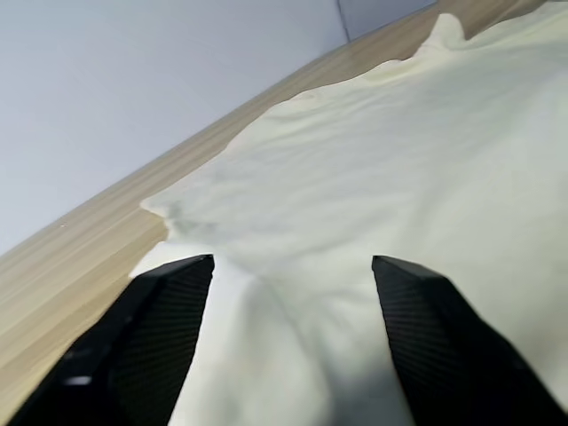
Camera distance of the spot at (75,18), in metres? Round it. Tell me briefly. The range from the camera to the spot at (75,18) is 0.47 m.
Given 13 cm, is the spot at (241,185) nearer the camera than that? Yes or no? No.
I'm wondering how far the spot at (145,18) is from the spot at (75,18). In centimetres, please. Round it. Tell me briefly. The distance of the spot at (75,18) from the spot at (145,18) is about 12 cm.
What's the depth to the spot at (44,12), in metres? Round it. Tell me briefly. In this image, the depth of the spot at (44,12) is roughly 0.45 m.
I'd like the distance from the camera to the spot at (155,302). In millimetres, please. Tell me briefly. The spot at (155,302) appears at a camera distance of 65 mm.
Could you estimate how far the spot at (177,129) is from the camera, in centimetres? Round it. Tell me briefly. The camera sees the spot at (177,129) at a depth of 62 cm.
